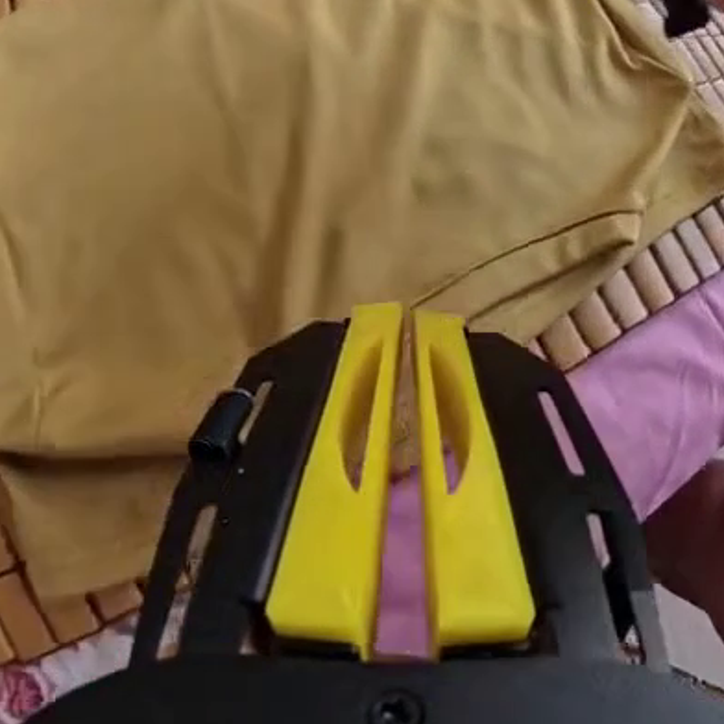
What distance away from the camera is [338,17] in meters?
0.278

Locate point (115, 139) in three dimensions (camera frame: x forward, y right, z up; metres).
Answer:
(0.255, -0.140, 0.119)

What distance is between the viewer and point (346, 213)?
259 millimetres

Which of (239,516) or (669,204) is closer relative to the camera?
(239,516)

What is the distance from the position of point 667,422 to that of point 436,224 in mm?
182

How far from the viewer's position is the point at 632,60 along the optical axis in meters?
0.293

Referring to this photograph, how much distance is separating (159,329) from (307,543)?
19.6cm

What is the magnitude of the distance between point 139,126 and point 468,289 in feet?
0.666

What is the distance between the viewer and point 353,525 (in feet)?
0.249

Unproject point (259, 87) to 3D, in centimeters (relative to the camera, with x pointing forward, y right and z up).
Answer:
(26.5, -6.1, 15.2)

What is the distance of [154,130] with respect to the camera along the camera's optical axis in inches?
10.14

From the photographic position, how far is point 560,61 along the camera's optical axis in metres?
0.293

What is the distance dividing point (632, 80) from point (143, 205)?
1.072 ft

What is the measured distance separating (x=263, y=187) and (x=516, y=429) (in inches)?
8.31

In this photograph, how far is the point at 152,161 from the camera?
0.836ft

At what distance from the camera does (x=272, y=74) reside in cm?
26.7

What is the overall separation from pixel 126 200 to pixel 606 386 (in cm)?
28.2

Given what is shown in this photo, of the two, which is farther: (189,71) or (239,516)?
(189,71)

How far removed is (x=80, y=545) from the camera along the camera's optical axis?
223mm

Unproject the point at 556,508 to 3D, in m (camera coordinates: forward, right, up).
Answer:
(0.075, 0.030, -0.023)

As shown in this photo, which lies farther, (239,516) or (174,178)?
(174,178)
